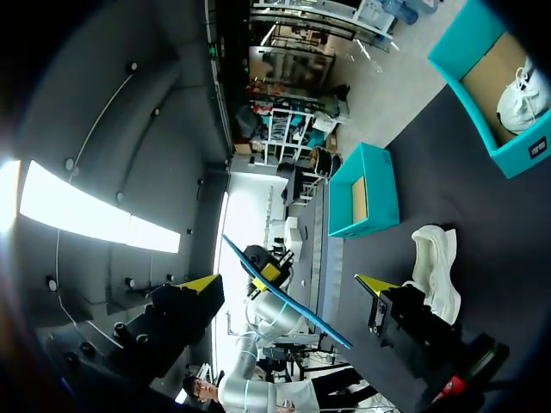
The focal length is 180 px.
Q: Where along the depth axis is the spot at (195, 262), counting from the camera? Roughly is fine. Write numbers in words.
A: four hundred fifty-two centimetres
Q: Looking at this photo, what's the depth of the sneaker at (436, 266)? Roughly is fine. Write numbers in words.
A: twenty-seven centimetres
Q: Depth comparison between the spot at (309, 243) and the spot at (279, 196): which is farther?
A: the spot at (279, 196)
